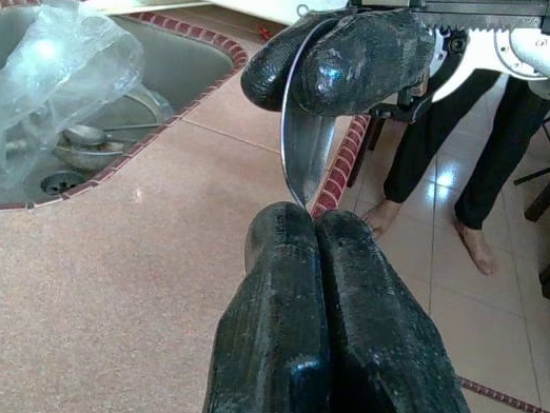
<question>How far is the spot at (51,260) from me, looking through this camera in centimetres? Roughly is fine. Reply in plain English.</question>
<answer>Around 24 cm.</answer>
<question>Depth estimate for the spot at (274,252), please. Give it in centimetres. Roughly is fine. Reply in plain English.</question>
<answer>Around 7 cm.</answer>
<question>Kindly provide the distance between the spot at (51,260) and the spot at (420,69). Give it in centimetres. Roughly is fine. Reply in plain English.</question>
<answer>I get 22 cm.</answer>
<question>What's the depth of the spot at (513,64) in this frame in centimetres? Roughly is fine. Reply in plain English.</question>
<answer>It's roughly 24 cm from the lens.</answer>
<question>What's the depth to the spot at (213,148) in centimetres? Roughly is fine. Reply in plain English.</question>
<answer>35 cm from the camera.</answer>
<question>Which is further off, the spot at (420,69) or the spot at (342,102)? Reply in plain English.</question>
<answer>I'd go with the spot at (420,69).</answer>
